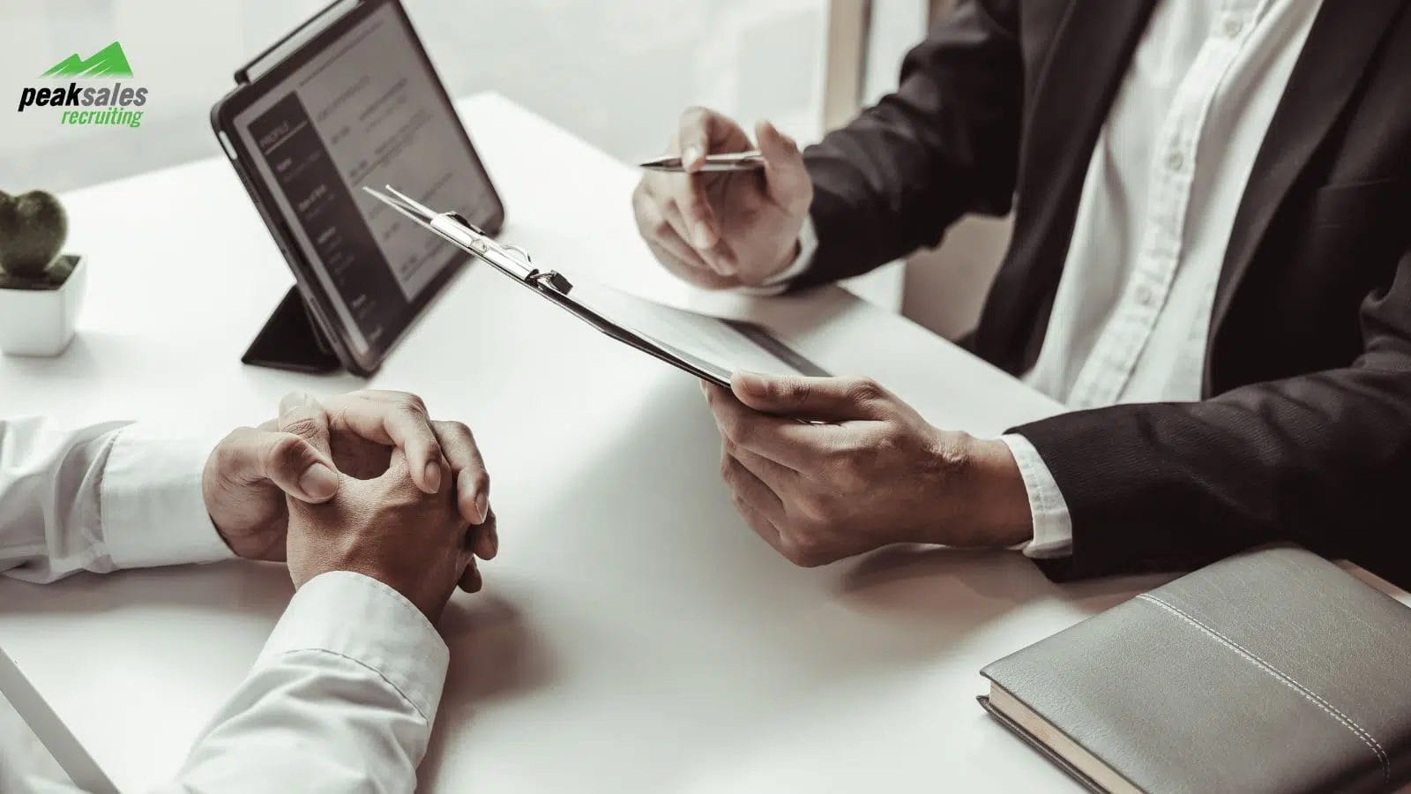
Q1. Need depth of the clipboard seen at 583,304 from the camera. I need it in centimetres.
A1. 93.9 centimetres

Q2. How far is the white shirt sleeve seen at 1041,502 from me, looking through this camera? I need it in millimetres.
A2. 1016 millimetres

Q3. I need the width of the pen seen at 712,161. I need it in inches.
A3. 0.4 inches

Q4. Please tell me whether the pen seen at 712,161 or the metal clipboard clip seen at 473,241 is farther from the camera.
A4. the pen

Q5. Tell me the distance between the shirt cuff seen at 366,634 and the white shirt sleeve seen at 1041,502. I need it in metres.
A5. 0.383 metres

